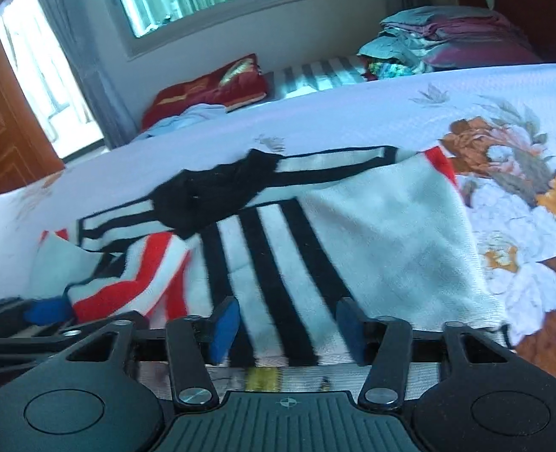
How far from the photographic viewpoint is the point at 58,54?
8.971ft

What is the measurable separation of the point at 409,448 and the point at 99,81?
81.07 inches

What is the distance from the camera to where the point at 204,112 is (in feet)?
3.073

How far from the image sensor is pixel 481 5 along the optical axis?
104.4 cm

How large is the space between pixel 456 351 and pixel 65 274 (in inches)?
14.54

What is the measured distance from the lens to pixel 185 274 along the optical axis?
248mm

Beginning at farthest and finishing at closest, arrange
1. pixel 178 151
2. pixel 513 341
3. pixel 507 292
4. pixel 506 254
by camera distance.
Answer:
1. pixel 178 151
2. pixel 506 254
3. pixel 507 292
4. pixel 513 341

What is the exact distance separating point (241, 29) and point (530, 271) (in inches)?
70.46

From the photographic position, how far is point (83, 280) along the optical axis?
0.282 metres

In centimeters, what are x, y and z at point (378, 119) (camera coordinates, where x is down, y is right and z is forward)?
(-13.2, 12.3, 36.1)

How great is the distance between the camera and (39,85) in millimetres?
2916

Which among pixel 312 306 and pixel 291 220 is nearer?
pixel 312 306

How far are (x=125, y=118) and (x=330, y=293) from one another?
195.9 cm

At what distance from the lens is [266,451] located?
4.3 centimetres

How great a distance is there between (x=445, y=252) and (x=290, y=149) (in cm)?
22.9

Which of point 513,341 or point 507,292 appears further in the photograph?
point 507,292

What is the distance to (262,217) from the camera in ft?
0.895

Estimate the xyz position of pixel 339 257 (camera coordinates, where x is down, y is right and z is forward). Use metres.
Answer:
(0.023, 0.043, 0.221)

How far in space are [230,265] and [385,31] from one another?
127.7cm

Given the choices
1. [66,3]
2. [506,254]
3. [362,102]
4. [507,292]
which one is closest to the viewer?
[507,292]

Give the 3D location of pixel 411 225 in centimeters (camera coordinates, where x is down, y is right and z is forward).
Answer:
(0.0, 9.7, 21.6)

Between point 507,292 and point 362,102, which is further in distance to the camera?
point 362,102

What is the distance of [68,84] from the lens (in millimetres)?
2984
